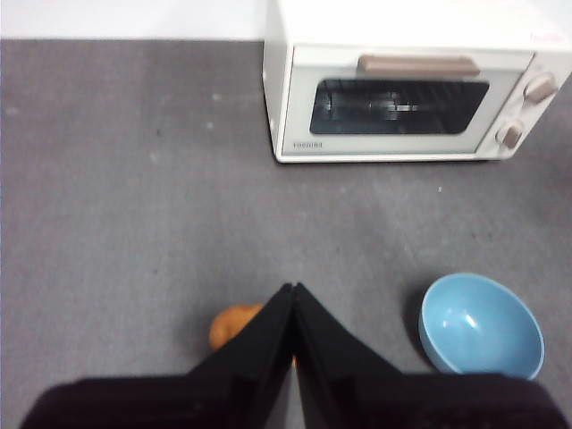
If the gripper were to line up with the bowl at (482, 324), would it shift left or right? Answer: right
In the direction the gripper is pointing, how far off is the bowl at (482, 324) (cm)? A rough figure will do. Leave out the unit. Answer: 27
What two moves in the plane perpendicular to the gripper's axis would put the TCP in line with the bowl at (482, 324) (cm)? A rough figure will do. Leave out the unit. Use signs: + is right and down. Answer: 21, 20
